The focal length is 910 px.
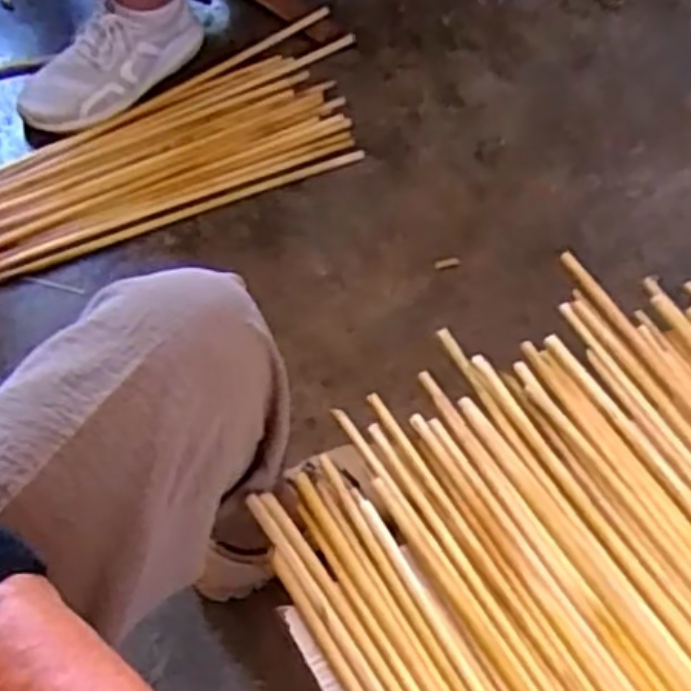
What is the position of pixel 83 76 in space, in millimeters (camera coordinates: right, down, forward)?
(-309, -318, 1060)

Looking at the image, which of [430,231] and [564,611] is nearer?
[564,611]

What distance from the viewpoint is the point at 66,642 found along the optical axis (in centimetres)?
27.9

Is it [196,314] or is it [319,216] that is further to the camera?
[319,216]

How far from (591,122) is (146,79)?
0.524m

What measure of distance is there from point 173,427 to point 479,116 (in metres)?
0.815

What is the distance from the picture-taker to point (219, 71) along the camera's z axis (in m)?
1.083

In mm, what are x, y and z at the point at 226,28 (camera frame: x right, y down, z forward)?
(-162, -427, 1233)

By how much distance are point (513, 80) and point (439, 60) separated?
0.103 m

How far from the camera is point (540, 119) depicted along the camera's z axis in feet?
3.685

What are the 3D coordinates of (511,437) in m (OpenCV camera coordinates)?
(0.102, 0.058, 0.575)

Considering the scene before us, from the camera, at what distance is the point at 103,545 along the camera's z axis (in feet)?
1.431

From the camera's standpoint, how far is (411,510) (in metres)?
0.533

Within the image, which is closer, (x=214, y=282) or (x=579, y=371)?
(x=214, y=282)

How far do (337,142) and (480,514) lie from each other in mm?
648

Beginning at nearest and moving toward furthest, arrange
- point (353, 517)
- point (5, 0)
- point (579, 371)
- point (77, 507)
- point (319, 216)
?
1. point (77, 507)
2. point (353, 517)
3. point (579, 371)
4. point (319, 216)
5. point (5, 0)

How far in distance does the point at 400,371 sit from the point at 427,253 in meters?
0.155

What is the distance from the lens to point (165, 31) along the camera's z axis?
1.067 metres

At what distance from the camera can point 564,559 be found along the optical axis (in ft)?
1.777

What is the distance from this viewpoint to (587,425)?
0.587 meters

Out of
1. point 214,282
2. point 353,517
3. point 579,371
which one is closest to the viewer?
point 214,282

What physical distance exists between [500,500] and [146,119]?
0.702 m

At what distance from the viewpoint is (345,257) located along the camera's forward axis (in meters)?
0.997
